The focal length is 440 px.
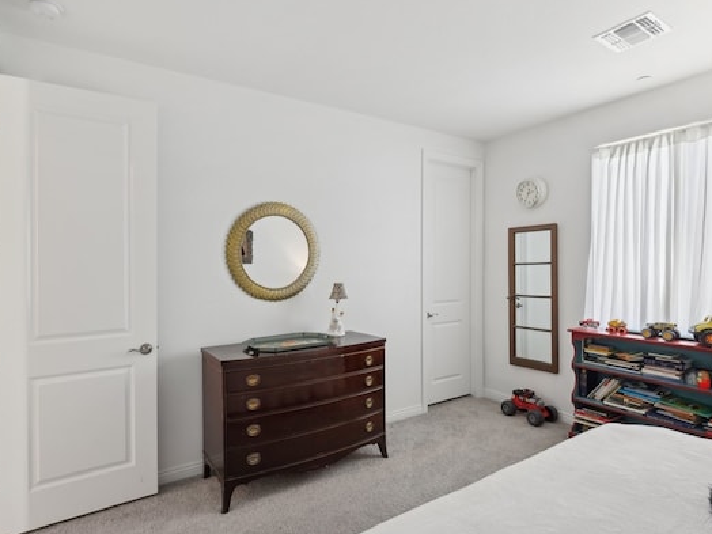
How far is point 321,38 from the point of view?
2.48m

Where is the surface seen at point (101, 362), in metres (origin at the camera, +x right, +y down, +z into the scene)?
(-1.43, 0.53, 2.46)

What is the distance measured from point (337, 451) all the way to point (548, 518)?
1.90m

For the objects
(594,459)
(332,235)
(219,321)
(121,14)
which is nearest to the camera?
(594,459)

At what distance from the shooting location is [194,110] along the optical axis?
9.69 ft

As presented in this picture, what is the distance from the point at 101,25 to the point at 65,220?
1.05 metres

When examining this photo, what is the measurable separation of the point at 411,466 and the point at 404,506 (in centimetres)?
49

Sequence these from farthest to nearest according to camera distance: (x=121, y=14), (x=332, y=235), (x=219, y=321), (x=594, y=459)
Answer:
(x=332, y=235), (x=219, y=321), (x=121, y=14), (x=594, y=459)

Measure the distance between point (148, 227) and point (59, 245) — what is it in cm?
45

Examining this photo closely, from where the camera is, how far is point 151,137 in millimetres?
2616

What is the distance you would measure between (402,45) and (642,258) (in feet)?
7.72

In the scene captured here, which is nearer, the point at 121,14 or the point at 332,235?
the point at 121,14

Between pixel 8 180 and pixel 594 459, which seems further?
pixel 8 180

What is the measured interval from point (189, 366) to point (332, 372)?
0.94 metres

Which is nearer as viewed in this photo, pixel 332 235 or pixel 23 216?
pixel 23 216

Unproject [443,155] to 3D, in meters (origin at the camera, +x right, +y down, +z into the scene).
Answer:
(0.84, -1.07, 4.22)

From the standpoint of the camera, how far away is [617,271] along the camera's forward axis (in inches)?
134

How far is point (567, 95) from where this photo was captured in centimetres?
331

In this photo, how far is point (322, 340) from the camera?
3.03 m

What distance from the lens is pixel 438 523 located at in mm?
1165

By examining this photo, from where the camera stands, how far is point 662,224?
3166 millimetres

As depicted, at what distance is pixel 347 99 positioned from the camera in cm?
339

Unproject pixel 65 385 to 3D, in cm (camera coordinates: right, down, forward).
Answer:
(-157, 64, 237)
